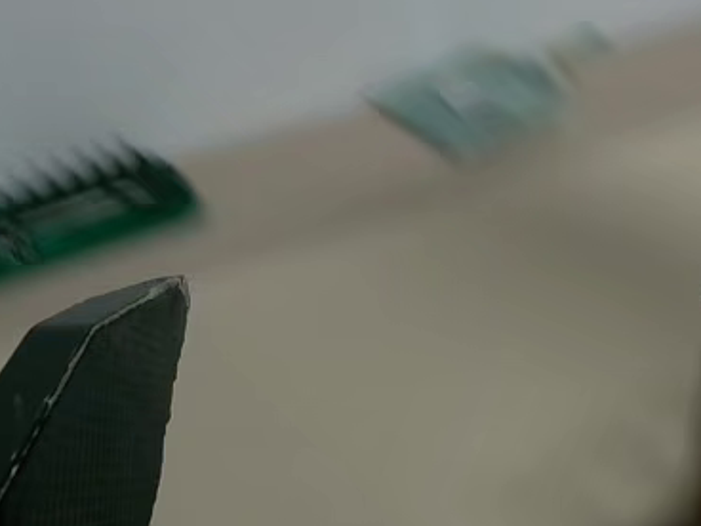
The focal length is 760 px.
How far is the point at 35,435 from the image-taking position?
0.208ft

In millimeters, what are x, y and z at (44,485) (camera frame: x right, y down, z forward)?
(-25, 18, 64)

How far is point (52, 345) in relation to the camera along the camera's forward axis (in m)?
0.07

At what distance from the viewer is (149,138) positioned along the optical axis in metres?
0.61

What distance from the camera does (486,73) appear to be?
66.1 centimetres

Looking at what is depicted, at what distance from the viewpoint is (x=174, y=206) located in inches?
20.63

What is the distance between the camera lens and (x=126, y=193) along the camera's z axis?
1.771ft

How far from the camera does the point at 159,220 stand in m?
0.52

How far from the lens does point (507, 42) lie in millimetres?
730

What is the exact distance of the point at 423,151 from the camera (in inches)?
23.52
